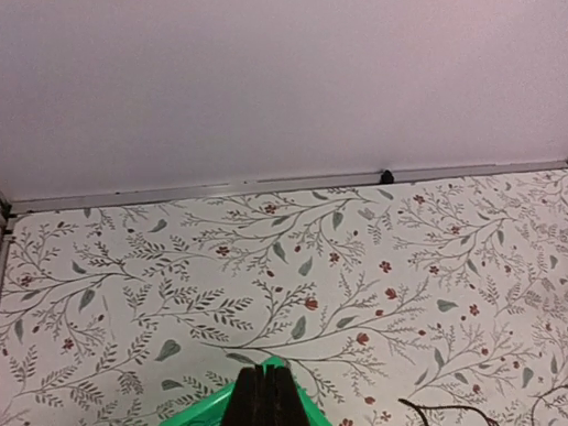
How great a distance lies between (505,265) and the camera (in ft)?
1.679

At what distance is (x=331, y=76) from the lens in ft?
1.431

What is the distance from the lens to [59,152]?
42.4cm

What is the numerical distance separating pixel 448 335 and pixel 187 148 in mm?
418

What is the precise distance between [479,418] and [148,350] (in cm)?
39.8

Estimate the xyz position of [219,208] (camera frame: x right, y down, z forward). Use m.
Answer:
(-0.088, -0.006, 0.506)

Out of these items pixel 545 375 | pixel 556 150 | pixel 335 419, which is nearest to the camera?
pixel 335 419

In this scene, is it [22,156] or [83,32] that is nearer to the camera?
[83,32]

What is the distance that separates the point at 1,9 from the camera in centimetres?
25.8

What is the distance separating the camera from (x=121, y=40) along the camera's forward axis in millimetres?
333

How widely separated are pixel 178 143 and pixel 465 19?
40.8cm

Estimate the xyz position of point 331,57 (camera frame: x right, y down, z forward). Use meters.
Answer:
(0.058, -0.182, 0.414)

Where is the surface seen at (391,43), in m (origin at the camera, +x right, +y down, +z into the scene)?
(0.133, -0.203, 0.412)

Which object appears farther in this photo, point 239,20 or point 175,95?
point 175,95

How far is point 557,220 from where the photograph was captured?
59.1 centimetres

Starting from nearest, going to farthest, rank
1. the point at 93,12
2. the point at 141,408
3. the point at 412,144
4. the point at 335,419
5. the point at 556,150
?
the point at 93,12
the point at 141,408
the point at 335,419
the point at 412,144
the point at 556,150

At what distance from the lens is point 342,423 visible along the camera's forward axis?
1.172ft

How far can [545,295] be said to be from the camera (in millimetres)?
485

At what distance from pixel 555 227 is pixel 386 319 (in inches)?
16.40

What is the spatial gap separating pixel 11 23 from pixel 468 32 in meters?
0.541

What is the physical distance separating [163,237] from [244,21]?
0.922 ft

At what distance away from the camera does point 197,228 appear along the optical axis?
0.481 meters

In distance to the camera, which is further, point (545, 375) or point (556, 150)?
point (556, 150)
